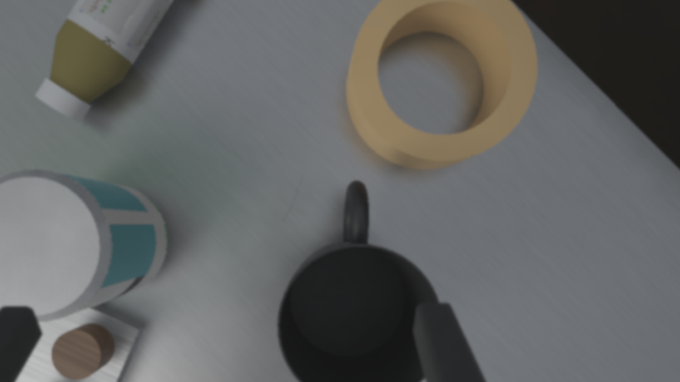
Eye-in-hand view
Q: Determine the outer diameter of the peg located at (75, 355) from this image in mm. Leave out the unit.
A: 31
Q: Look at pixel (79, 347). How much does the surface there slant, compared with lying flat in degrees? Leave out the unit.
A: 0
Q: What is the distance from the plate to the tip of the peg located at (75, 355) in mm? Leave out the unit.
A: 24
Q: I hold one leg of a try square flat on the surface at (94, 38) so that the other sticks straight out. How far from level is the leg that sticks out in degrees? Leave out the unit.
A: 73
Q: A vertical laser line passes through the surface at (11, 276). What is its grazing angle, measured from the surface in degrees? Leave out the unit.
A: 90
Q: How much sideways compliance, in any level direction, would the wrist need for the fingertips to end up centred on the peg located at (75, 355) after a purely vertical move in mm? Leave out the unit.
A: 139
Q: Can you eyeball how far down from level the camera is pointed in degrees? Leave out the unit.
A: 85
